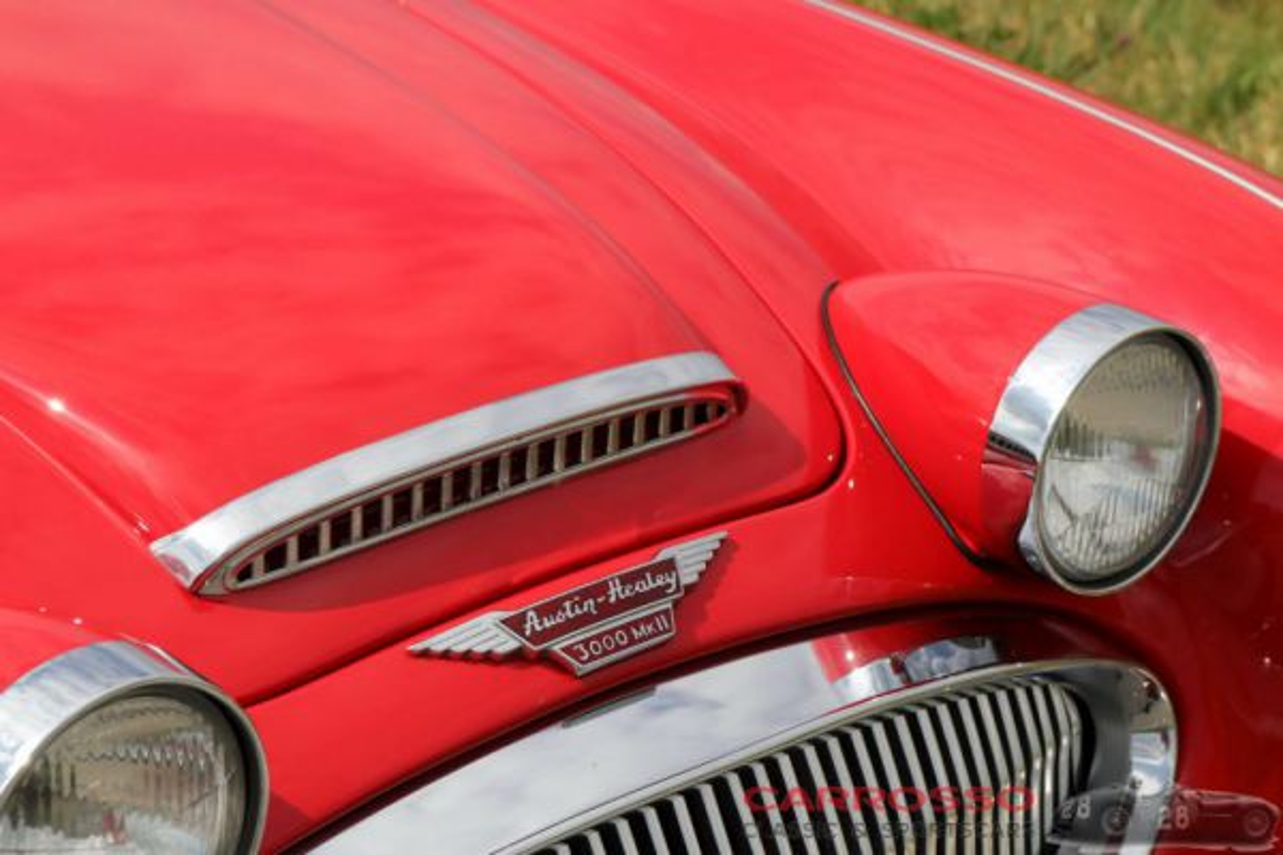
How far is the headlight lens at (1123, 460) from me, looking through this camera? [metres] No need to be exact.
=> 1.95
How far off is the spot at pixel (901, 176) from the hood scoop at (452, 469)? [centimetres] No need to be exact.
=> 57
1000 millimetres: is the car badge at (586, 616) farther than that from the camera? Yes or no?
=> yes
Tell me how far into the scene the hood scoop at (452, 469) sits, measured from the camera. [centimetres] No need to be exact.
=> 181
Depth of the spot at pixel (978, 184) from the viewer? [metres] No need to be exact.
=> 2.25
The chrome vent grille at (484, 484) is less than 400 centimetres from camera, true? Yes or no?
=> yes
